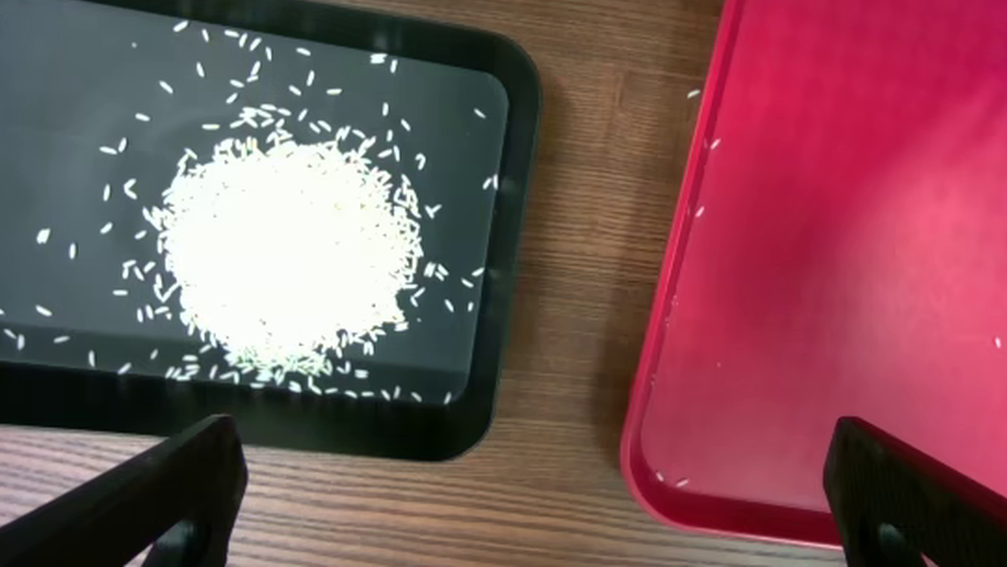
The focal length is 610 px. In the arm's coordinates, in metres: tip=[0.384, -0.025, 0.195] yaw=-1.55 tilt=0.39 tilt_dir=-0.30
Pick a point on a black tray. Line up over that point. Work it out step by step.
Black tray: at (28, 387)
Where the gripper would land: (483, 266)
Gap right in the image ≈ -0.205 m
Gap up in the image ≈ -0.054 m
Image right, in the arm's axes = (cos(yaw), sin(yaw)) = (cos(-1.55), sin(-1.55)) = (0.021, -1.000)
Image up, in the arm's axes = (-sin(yaw), cos(yaw)) = (1.000, 0.021)
Move = gap right × image right + gap up × image up = -0.205 × (0.021, -1.000) + (-0.054) × (1.000, 0.021) = (-0.058, 0.204) m
Goal = tip + move = (0.384, -0.025) + (-0.058, 0.204) = (0.326, 0.179) m
Distance to move = √((-0.058)² + 0.204²) = 0.212 m
Lined up already (within 0.02 m)? 0.212 ≥ 0.02, so no
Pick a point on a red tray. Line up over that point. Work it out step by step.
Red tray: at (900, 250)
Where the gripper would land: (483, 266)
Gap right in the image ≈ 0.226 m
Gap up in the image ≈ 0.006 m
Image right, in the arm's axes = (cos(yaw), sin(yaw)) = (cos(-1.55), sin(-1.55)) = (0.021, -1.000)
Image up, in the arm's axes = (-sin(yaw), cos(yaw)) = (1.000, 0.021)
Move = gap right × image right + gap up × image up = 0.226 × (0.021, -1.000) + 0.006 × (1.000, 0.021) = (0.011, -0.226) m
Goal = tip + move = (0.384, -0.025) + (0.011, -0.226) = (0.395, -0.251) m
Distance to move = √(0.011² + (-0.226)²) = 0.226 m
Lined up already (within 0.02 m)? 0.226 ≥ 0.02, so no
